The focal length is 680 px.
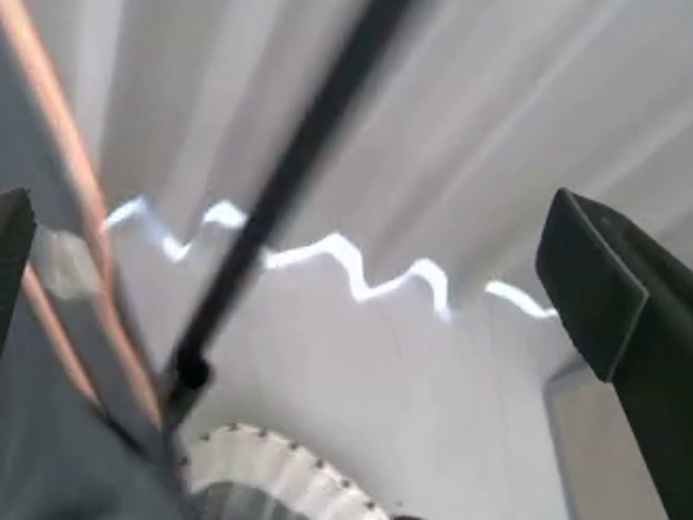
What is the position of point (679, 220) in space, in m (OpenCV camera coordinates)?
(0.635, -0.081, 1.427)

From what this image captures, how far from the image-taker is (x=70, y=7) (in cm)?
89.8

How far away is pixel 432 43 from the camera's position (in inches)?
39.32

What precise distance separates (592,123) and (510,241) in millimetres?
352

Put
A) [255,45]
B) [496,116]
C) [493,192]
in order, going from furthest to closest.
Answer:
[493,192]
[496,116]
[255,45]

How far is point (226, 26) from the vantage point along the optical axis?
938 millimetres

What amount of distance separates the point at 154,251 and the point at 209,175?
201 millimetres

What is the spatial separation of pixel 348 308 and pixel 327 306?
1.82 inches

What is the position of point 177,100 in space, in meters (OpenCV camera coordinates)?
(-0.276, -0.262, 1.074)

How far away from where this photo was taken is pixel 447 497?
1347mm

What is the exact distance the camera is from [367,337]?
142.6 centimetres

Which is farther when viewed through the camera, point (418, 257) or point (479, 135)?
point (418, 257)

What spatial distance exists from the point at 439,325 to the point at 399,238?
8.14 inches

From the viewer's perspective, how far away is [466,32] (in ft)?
3.24

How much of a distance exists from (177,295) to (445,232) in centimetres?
56.2

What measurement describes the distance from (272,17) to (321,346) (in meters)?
0.68

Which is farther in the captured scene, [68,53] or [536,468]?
[536,468]

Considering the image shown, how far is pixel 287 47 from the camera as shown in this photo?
98.0 cm

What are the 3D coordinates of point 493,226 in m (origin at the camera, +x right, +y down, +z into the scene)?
(0.288, -0.071, 1.431)

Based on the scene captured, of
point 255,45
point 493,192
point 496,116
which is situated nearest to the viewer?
point 255,45

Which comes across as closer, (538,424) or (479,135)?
(479,135)

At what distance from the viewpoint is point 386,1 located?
227 millimetres

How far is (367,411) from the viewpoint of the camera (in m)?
1.35
